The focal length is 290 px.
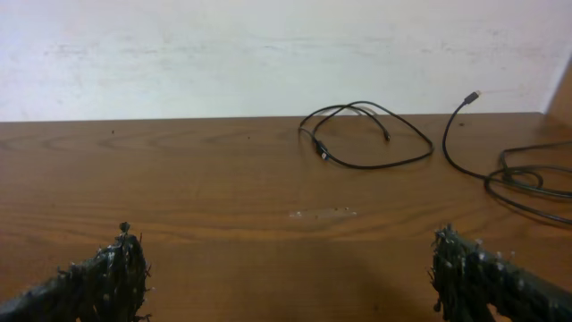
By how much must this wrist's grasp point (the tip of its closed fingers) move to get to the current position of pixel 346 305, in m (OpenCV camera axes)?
(0.056, 0.095, 0.162)

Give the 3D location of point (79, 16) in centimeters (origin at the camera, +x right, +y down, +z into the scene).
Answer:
(-36.9, -25.9, 52.0)

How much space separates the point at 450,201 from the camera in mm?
372

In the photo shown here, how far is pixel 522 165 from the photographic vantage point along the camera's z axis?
1.432ft

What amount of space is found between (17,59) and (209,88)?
0.371 metres

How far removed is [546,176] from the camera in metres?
0.410

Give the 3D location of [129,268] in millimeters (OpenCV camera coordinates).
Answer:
(-47, 33, 88)

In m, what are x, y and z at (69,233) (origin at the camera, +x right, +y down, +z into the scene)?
(-0.253, 0.088, 0.339)

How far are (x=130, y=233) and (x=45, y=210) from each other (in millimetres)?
140

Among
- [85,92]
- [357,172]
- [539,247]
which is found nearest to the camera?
[539,247]

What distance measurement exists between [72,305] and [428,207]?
37.7cm

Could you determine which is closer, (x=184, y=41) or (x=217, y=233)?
(x=217, y=233)

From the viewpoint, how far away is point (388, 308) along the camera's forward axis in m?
0.253

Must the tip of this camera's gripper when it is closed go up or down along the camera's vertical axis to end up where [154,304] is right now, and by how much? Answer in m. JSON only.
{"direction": "down", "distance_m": 0.097}

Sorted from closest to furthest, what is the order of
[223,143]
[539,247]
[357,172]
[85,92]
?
[539,247] < [357,172] < [223,143] < [85,92]

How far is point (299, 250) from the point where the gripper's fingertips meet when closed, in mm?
226

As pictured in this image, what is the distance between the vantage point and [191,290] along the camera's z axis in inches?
10.78

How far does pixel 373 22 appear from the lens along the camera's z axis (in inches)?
20.64

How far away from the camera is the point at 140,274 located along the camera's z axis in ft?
0.313

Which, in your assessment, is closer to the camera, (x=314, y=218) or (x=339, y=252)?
(x=339, y=252)

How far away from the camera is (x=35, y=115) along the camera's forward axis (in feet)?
2.025

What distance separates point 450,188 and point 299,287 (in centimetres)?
25.9

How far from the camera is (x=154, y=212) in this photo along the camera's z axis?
0.369 m

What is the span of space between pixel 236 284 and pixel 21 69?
2.066ft

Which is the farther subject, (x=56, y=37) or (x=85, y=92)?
(x=85, y=92)

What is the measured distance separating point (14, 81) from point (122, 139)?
26.6 centimetres

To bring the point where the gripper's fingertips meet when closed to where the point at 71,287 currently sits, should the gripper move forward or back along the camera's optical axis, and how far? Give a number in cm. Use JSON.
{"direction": "back", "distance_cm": 2.6}
